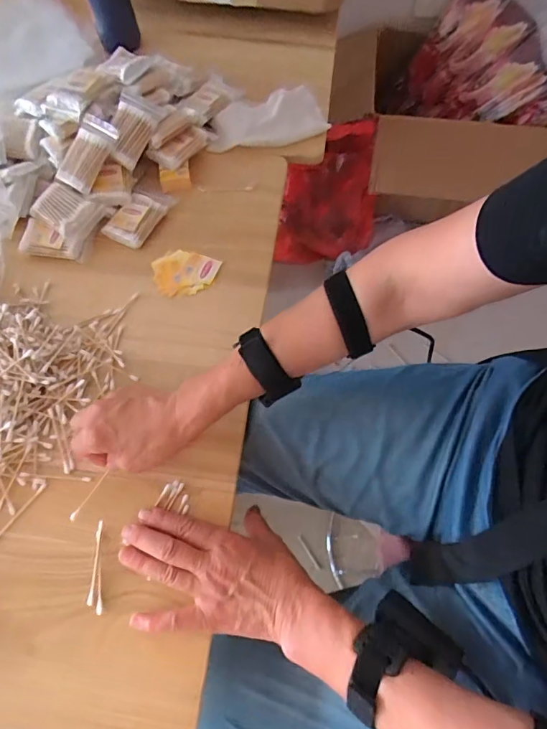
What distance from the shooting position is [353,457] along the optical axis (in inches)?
17.52

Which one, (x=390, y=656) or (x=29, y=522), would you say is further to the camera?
(x=29, y=522)

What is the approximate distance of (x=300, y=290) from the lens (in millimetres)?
1181

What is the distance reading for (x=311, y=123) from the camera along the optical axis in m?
0.63

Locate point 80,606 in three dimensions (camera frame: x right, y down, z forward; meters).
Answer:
(-0.176, 0.220, 0.391)

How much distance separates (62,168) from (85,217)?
81 mm

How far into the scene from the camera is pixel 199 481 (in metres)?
0.44

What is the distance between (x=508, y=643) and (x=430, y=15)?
1.32 metres

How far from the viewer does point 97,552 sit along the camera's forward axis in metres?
0.41

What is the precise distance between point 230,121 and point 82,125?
0.20 meters

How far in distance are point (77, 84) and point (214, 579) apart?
634mm

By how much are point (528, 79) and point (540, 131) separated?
0.365ft

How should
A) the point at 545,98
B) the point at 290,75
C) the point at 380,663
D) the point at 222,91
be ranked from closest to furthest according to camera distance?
the point at 380,663 < the point at 222,91 < the point at 290,75 < the point at 545,98

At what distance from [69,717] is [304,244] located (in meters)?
1.10

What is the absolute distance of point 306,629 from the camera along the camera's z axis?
1.127 feet

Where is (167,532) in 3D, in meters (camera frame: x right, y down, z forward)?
(-0.099, 0.157, 0.401)

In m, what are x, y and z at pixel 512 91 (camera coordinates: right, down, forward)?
(0.509, -0.581, 0.915)

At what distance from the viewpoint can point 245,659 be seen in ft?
1.42

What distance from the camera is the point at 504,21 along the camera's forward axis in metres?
0.91

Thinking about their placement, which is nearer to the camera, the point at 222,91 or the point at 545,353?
the point at 545,353

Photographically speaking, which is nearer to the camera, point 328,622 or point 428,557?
point 328,622

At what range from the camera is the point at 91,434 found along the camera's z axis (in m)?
0.36

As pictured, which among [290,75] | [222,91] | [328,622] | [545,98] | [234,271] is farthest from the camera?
[545,98]
